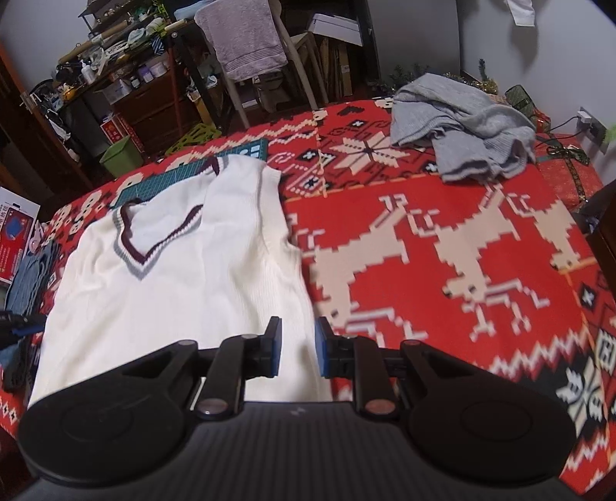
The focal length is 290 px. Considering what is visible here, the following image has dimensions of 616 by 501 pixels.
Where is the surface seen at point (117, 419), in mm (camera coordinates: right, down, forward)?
(-38, 35, 44)

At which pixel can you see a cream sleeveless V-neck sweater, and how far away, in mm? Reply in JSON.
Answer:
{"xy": [185, 285], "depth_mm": 271}

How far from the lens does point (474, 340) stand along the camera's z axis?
17.7 centimetres

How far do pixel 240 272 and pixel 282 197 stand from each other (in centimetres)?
11.5

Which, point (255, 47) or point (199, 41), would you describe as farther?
point (199, 41)

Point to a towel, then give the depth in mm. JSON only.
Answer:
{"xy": [246, 39], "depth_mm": 843}

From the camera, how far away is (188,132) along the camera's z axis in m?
1.557

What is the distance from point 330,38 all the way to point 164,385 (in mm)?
1622

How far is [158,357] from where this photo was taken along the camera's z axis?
7.6 cm

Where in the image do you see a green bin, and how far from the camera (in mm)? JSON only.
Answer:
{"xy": [121, 156], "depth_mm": 1499}

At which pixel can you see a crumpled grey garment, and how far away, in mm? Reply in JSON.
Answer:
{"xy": [462, 123], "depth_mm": 270}

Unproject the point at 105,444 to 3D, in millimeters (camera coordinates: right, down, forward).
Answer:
(-37, 37, 36)

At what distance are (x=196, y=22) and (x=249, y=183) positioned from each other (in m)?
1.024

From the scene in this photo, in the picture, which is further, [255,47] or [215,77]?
[215,77]

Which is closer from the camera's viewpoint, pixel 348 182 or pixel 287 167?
pixel 348 182

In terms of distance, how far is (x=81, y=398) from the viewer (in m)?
0.047

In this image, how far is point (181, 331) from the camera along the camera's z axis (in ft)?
0.789

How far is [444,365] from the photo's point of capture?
0.073 meters

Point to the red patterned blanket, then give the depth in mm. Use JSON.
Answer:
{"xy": [443, 231], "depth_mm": 238}

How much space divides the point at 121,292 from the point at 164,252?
0.245ft

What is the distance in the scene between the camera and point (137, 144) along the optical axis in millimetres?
1646

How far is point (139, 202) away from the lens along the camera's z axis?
39.2cm
